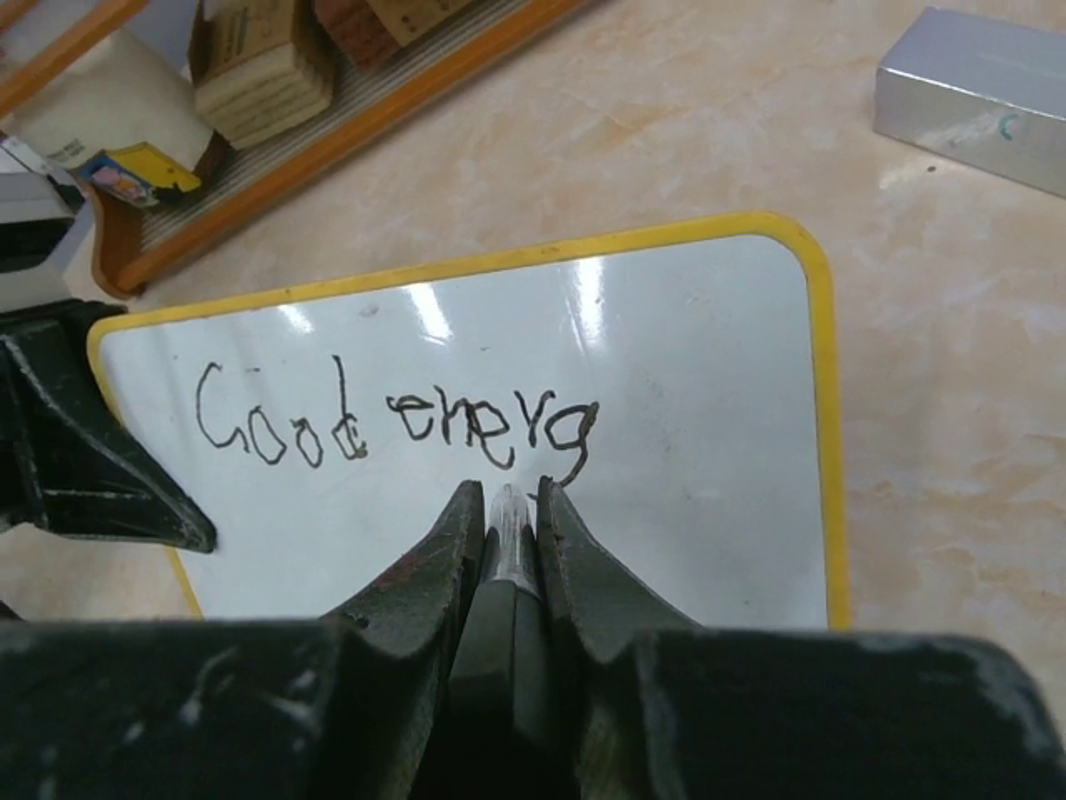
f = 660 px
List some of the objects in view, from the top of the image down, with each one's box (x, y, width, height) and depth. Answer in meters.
1. wooden rack: [0, 0, 583, 298], 0.580 m
2. white plastic jar: [0, 0, 227, 207], 0.496 m
3. brown box: [190, 0, 145, 150], 0.487 m
4. silver box: [874, 8, 192, 187], 0.271 m

